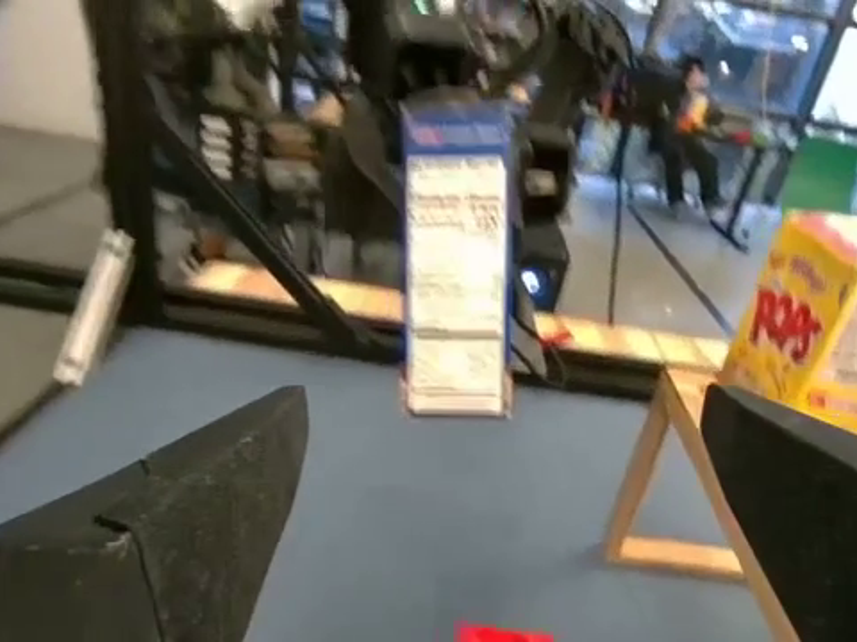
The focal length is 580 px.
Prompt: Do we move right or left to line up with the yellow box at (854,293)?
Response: Right

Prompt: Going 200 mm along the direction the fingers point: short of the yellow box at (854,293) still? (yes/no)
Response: No

